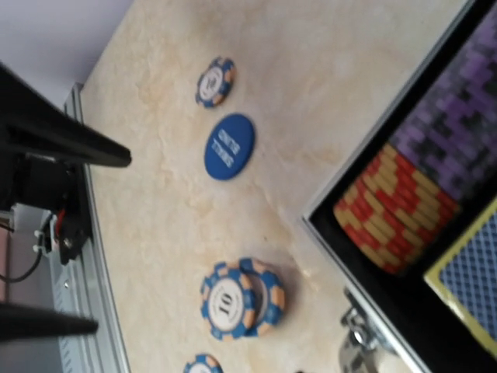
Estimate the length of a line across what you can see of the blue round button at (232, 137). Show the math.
Physical size ≈ 4.7 cm
Opposite edges: (219, 179), (240, 114)
Apparent size = sqrt((240 - 219)^2 + (179 - 114)^2) = 68 px
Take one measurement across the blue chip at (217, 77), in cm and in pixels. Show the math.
Physical size ≈ 4.1 cm
Opposite edges: (204, 106), (227, 58)
Apparent size = sqrt((227 - 204)^2 + (106 - 58)^2) = 53 px
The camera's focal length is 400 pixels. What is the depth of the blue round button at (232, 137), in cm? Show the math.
Distance from the camera = focal length * physical size / apparent size = 400 * 4.7 / 68 = 27.6 cm
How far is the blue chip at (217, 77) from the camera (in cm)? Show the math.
Distance from the camera = focal length * physical size / apparent size = 400 * 4.1 / 53 = 30.9 cm
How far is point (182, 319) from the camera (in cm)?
26.7
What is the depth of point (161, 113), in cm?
36.3
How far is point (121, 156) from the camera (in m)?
0.17
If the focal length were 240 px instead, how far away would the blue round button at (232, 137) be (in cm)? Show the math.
Distance from the camera = focal length * physical size / apparent size = 240 * 4.7 / 68 = 16.6 cm
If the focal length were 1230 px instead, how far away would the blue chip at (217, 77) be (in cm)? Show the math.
Distance from the camera = focal length * physical size / apparent size = 1230 * 4.1 / 53 = 95.2 cm
